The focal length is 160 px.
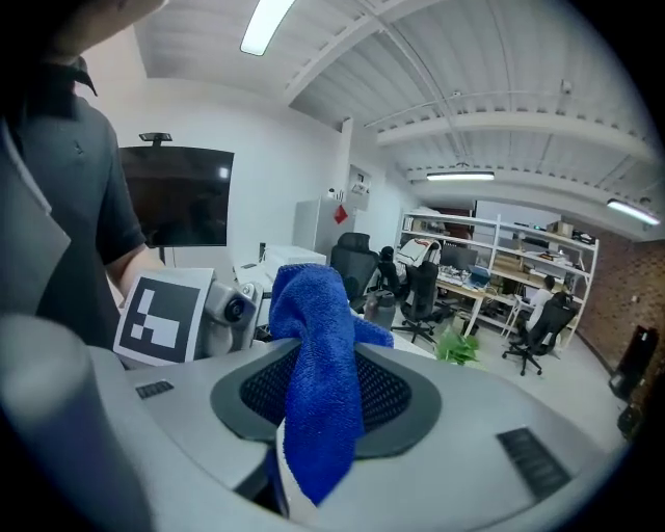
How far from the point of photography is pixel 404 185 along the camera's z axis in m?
3.16

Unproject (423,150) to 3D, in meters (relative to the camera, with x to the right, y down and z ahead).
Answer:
(1.676, -1.987, 2.150)

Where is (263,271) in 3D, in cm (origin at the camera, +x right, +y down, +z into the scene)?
(-58.6, 7.8, 136.4)

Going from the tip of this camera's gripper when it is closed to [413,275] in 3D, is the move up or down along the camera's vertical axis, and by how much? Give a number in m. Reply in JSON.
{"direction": "down", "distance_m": 0.090}

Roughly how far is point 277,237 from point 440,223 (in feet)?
13.71

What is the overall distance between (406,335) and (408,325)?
0.23 meters

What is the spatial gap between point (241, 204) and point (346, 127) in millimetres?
1816

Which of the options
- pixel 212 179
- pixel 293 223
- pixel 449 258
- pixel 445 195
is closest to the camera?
pixel 212 179

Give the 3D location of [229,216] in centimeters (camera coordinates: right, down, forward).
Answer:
(-102.4, -48.2, 143.7)

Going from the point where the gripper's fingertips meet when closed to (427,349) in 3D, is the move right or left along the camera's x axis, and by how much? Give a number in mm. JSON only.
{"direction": "right", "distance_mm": 1232}

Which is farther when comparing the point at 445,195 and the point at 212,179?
the point at 445,195

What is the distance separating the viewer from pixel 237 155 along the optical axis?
1305mm

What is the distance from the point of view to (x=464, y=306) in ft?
7.48

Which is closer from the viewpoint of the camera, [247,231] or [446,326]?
[247,231]

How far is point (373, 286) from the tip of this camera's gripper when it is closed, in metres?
3.37

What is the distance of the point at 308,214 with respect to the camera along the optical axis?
63.24 inches

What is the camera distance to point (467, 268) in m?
2.04

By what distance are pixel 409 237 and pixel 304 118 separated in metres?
3.01

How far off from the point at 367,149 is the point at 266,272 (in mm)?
2225

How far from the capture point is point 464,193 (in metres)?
2.51

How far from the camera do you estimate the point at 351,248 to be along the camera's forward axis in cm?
147.7

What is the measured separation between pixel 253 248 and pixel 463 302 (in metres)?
3.59

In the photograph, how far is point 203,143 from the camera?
3.493ft

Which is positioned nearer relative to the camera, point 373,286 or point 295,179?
point 295,179

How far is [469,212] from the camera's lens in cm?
351.7

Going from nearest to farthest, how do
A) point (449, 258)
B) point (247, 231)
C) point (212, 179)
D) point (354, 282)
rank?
point (212, 179)
point (354, 282)
point (247, 231)
point (449, 258)

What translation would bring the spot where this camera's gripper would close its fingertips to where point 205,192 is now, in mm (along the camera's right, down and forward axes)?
(-825, -531, 745)
